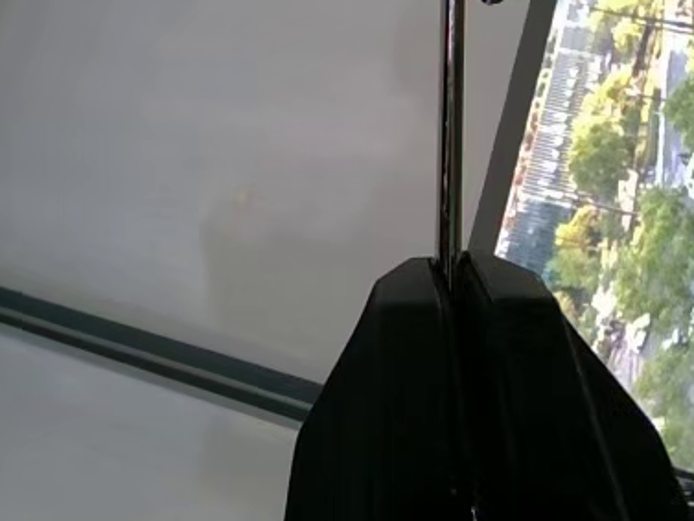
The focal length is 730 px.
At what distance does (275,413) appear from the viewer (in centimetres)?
67.8

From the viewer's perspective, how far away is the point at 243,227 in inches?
26.74

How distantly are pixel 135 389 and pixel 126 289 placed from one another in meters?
0.093

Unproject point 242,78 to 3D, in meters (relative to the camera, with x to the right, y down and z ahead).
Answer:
(-0.095, -0.169, 0.676)

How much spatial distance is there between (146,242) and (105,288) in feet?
0.196

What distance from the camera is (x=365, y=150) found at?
65.3 cm

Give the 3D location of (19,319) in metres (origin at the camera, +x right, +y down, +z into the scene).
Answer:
(-0.310, 0.056, 0.714)

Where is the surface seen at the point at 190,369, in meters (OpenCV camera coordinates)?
(-0.141, 0.101, 0.691)

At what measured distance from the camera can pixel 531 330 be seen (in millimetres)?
73

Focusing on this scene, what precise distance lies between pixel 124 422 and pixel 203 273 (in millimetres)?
156

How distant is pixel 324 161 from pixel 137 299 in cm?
22.2

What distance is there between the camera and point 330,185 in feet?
2.168

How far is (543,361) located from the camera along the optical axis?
0.069 metres

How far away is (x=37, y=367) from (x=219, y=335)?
0.181 m

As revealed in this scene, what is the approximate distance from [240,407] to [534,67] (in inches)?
15.53

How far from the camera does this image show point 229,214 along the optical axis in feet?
2.237

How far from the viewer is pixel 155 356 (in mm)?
686

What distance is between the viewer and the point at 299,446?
72 millimetres
